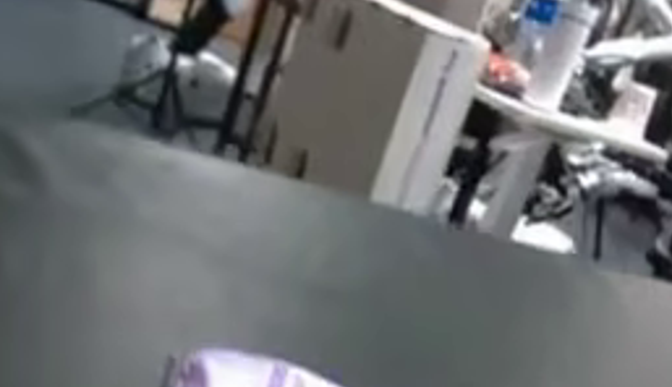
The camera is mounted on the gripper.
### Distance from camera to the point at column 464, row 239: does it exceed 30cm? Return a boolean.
True

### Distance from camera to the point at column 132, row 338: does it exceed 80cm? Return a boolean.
False

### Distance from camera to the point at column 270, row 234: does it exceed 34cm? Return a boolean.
True

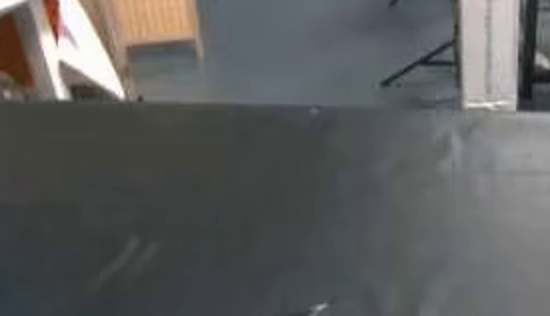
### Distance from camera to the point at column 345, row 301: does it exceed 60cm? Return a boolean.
False

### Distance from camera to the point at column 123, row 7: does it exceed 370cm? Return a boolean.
False

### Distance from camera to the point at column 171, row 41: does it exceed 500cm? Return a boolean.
False

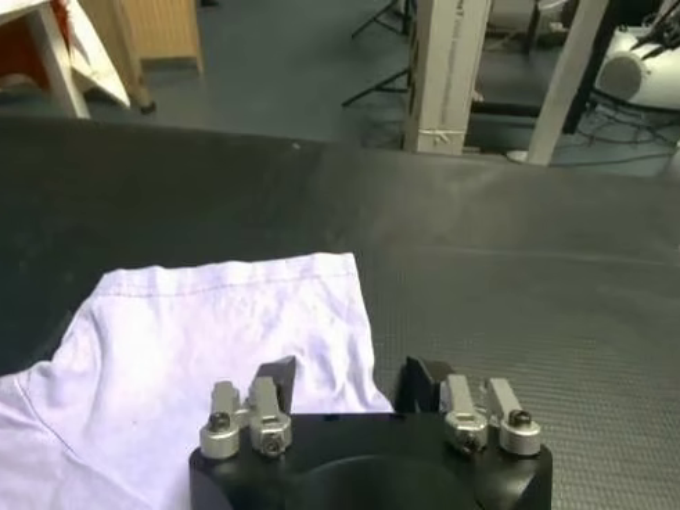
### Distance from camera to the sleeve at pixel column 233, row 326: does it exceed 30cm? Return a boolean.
False

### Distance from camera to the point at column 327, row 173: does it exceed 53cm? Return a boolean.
False

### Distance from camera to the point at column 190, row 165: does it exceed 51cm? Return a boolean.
False

